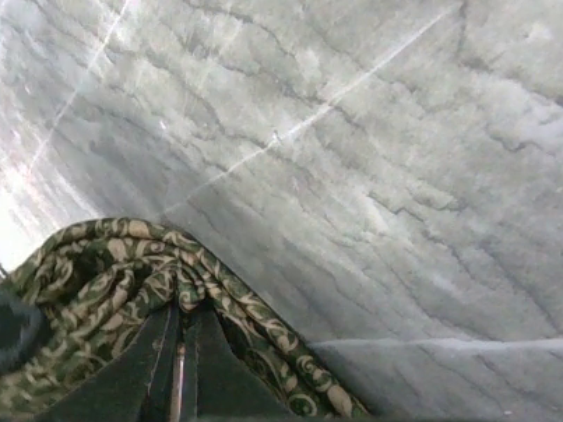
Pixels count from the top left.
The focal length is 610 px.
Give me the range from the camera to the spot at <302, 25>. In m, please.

0.081 meters

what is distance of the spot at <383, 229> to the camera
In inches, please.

3.6 inches

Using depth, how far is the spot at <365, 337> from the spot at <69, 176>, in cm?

10.8 centimeters

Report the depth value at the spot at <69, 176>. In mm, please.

176 millimeters

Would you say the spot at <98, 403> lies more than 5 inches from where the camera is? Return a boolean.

False

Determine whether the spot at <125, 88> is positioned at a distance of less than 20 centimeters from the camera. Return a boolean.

True

